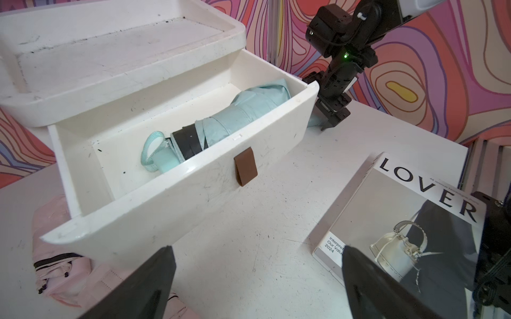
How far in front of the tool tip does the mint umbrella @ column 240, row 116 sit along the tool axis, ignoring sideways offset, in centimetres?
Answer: 13.2 cm
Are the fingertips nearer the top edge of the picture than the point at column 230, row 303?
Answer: Yes
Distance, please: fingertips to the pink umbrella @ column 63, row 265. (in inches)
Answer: 13.6 in
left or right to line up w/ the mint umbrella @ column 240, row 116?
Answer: Left
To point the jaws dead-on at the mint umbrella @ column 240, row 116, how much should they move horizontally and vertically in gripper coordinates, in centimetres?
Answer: Left 1.8 cm / up 3.7 cm
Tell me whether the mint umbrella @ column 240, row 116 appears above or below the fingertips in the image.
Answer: Above
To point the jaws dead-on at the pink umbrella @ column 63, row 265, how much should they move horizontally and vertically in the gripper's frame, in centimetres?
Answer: Left 28.6 cm / down 16.5 cm
